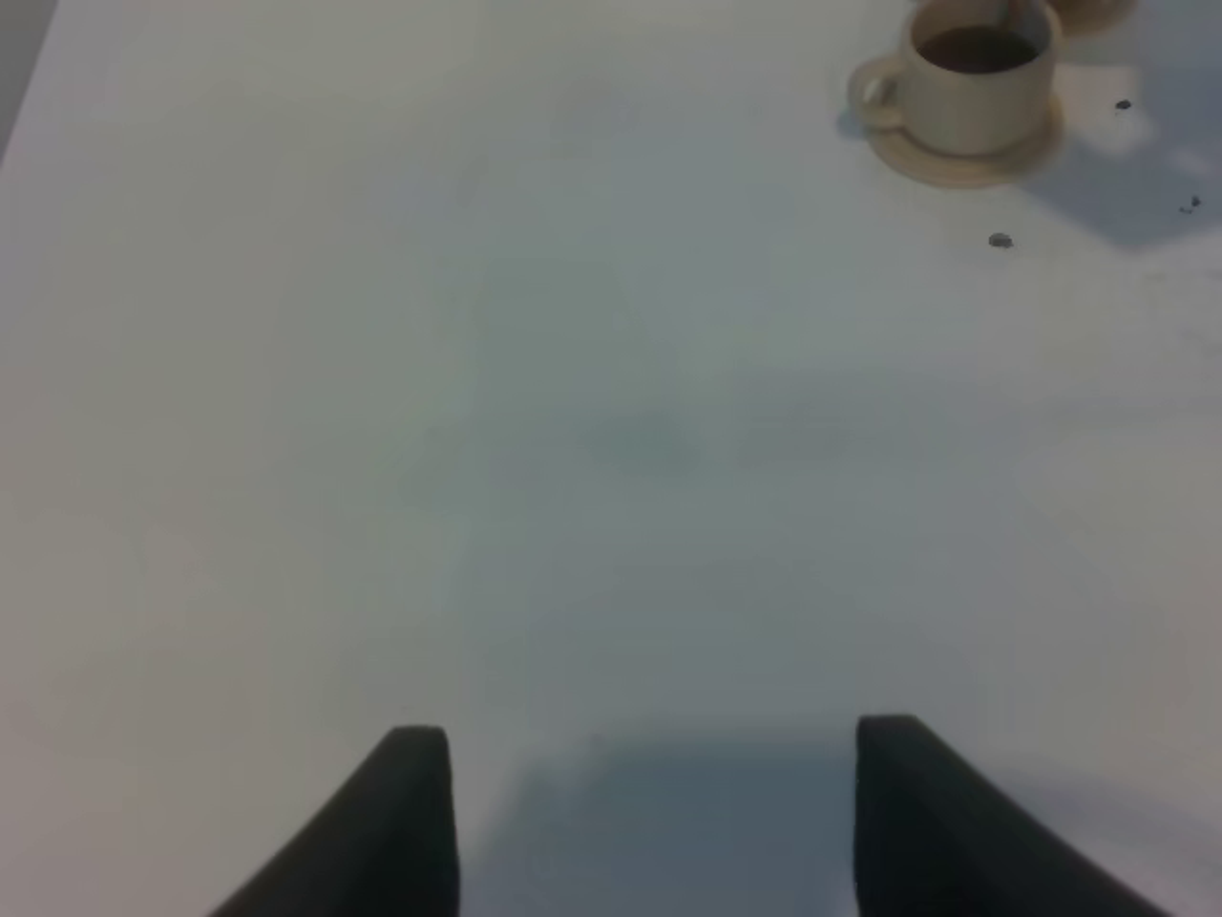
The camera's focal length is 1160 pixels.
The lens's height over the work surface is 0.29 m.
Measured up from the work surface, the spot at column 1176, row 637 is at 0.00 m.
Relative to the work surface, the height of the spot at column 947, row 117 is 0.02 m.
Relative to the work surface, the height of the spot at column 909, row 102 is 0.02 m.
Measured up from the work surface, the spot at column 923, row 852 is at 0.19 m.
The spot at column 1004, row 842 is 0.20 m above the work surface.
